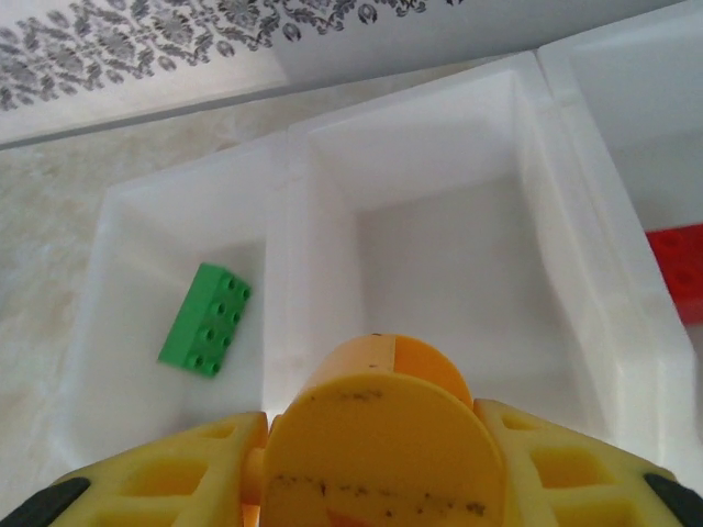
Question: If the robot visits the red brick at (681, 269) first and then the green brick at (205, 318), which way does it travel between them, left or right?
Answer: left

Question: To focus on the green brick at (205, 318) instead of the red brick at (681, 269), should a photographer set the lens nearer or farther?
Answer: farther

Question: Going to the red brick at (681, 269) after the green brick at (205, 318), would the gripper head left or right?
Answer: right

